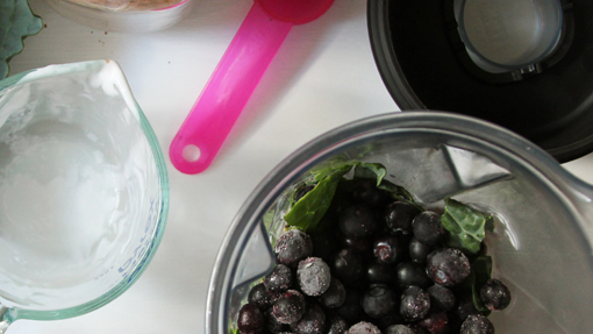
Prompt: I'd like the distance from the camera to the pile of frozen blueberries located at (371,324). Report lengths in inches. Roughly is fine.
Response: 14 inches

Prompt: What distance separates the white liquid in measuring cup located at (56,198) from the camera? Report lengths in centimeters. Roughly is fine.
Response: 43 centimeters

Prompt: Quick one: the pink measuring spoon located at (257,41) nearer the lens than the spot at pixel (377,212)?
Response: no

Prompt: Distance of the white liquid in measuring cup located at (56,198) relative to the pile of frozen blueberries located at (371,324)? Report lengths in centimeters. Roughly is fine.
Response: 15 centimeters

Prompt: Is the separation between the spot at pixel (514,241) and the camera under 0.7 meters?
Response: yes

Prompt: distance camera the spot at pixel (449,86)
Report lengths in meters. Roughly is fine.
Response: 0.43 meters

